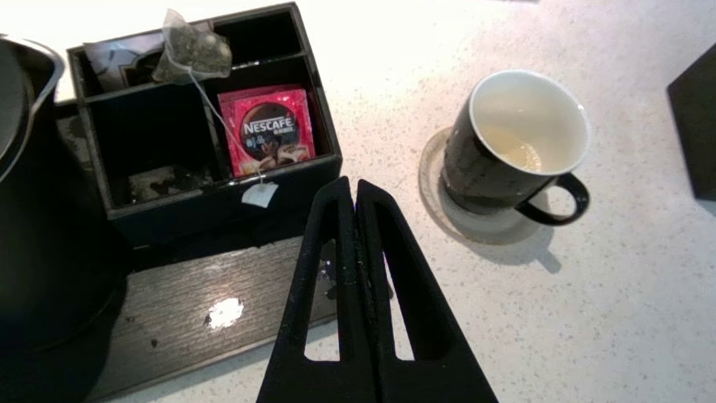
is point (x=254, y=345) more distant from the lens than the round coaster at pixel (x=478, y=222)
No
